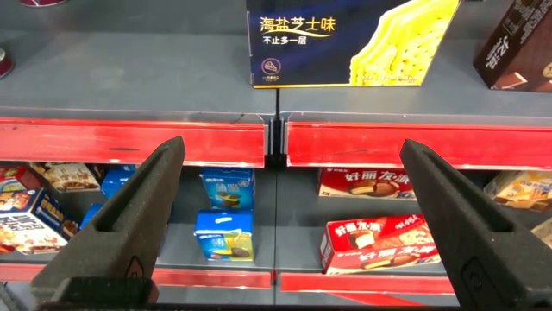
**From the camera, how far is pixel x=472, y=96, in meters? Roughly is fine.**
It's 0.26 m away.

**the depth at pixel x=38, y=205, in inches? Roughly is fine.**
The depth is 21 in.

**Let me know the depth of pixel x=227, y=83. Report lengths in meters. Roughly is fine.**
Somewhere near 0.27 m.

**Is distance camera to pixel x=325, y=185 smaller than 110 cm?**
yep

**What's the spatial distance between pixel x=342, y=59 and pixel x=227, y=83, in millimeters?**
Around 109 mm, point to point.

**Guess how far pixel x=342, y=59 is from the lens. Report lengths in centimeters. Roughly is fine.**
Maybe 25 cm.

